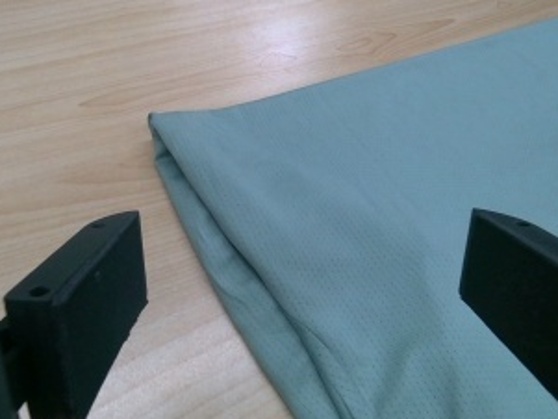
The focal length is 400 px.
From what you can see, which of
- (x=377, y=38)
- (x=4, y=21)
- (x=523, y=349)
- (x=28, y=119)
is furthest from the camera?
(x=377, y=38)

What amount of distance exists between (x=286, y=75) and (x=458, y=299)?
0.187 m

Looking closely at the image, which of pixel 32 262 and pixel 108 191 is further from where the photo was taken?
pixel 108 191

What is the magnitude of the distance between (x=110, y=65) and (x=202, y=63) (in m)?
0.063

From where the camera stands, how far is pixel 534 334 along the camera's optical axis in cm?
7.8

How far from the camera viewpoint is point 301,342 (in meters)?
0.186

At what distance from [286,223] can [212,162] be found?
5.4 centimetres

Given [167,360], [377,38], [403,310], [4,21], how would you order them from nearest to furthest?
1. [167,360]
2. [403,310]
3. [4,21]
4. [377,38]

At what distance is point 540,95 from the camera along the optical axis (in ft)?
1.078

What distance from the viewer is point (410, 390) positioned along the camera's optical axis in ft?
0.617

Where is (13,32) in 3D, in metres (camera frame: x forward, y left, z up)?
(0.270, 0.185, 0.124)

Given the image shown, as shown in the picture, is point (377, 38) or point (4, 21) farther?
point (377, 38)

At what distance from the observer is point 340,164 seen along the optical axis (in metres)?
0.249

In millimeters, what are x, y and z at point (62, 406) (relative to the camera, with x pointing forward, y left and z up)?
(64, 35, -32)

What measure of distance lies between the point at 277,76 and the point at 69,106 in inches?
5.51

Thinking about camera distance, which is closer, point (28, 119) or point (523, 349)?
point (523, 349)

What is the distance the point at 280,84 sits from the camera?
0.936 ft

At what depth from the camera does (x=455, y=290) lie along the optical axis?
0.216m

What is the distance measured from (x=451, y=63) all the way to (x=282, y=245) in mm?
225

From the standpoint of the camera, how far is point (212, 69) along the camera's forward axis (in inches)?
11.12

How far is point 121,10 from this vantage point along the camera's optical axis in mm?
303

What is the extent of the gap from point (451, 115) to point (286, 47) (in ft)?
0.436

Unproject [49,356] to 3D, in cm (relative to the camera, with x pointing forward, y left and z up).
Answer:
(6.2, 3.6, -2.3)
